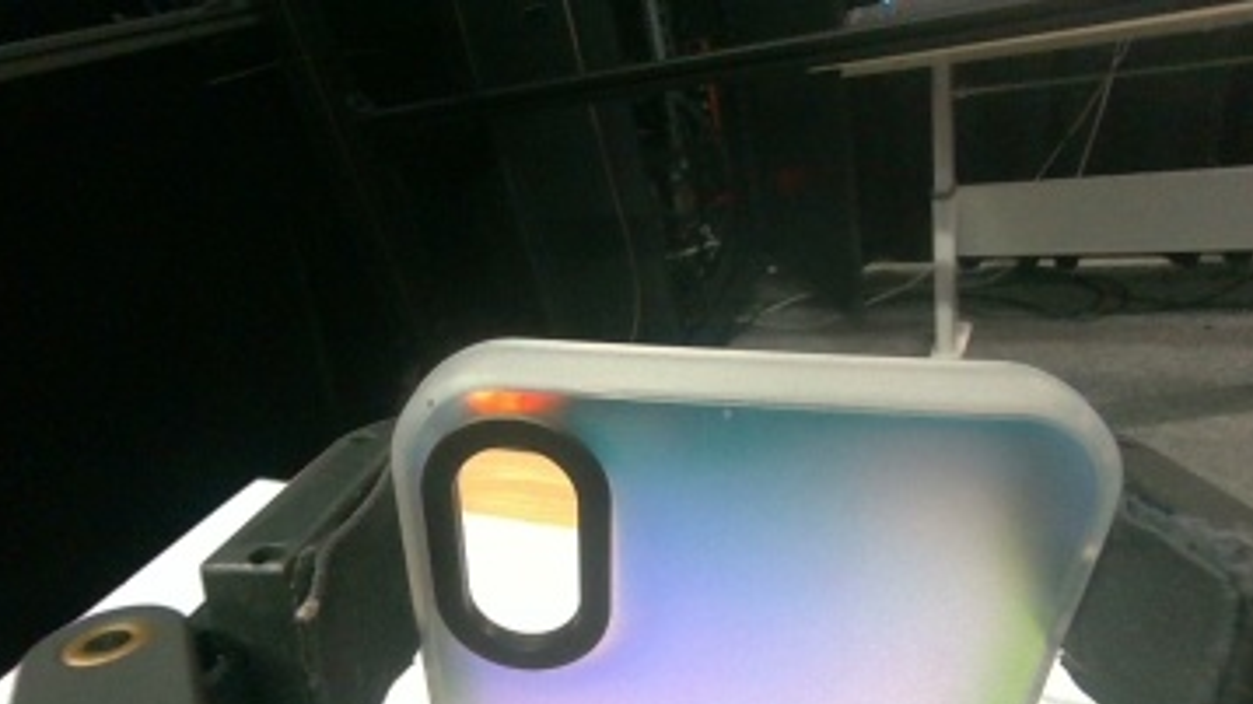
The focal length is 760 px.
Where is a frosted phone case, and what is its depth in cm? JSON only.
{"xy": [855, 513], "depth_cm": 7.2}
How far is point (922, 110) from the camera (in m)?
1.720
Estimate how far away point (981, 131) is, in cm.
157.1
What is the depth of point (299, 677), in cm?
6.8
